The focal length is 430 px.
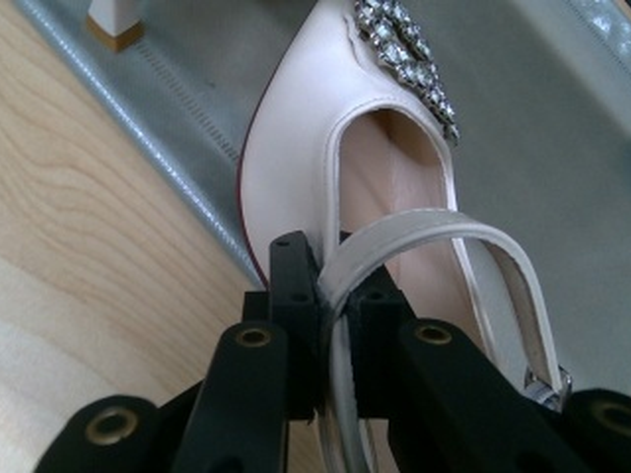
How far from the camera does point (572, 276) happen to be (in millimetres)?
212

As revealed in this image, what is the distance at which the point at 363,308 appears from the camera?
3.11 inches

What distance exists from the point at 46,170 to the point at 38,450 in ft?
0.304

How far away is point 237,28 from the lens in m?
0.181

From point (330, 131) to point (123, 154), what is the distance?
0.280ft

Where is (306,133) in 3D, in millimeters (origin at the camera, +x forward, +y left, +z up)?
(123, 3, 30)

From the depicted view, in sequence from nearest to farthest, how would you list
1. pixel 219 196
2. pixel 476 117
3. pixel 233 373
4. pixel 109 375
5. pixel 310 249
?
pixel 233 373 < pixel 310 249 < pixel 109 375 < pixel 219 196 < pixel 476 117

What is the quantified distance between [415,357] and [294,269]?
1.28 inches

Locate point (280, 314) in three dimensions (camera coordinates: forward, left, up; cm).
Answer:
(7.7, 0.6, -1.4)

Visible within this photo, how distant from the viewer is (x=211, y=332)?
152 mm

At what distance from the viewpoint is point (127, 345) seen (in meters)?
0.142

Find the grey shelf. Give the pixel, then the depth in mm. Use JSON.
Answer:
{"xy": [557, 198], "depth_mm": 221}

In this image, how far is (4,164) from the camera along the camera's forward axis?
141 millimetres

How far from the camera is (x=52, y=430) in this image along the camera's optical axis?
12.9 cm

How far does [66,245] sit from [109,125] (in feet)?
0.158

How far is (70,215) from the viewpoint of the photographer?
0.144m

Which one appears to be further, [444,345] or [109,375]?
[109,375]

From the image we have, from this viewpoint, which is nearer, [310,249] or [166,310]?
[310,249]
